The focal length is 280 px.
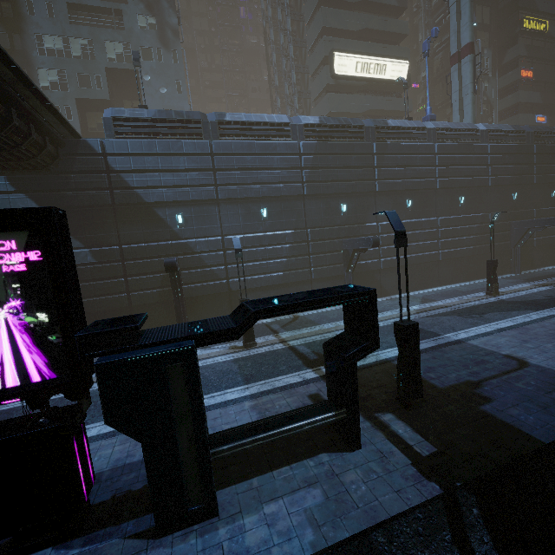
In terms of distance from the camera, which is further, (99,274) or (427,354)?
(99,274)

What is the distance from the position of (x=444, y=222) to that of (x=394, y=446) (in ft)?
72.7

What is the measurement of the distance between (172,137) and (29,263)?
14941 millimetres

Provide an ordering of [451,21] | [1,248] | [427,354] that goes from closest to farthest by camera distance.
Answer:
1. [1,248]
2. [427,354]
3. [451,21]

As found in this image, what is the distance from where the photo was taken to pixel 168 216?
1708 cm

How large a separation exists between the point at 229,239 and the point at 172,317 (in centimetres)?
616

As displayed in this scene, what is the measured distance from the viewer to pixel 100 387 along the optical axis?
4.52 metres

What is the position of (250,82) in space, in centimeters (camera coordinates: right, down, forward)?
(-533, -3802, 5419)

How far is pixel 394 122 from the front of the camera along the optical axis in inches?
874

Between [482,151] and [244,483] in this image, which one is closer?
[244,483]

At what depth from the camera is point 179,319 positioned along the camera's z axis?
56.5ft

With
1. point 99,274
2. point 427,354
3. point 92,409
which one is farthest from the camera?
point 99,274

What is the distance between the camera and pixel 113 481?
253 inches

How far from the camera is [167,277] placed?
1712 cm

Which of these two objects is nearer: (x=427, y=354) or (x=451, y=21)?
(x=427, y=354)

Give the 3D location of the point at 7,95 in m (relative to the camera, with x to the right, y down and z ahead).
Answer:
(-9.92, -6.67, 10.20)

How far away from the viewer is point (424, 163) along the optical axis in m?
22.4

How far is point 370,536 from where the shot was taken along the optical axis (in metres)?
4.81

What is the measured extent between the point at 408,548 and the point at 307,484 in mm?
1954

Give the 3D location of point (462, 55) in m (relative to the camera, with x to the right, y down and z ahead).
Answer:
(18.07, -21.62, 27.08)

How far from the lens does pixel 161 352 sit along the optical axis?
477 centimetres

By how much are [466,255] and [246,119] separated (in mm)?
21601

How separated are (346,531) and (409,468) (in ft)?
6.59
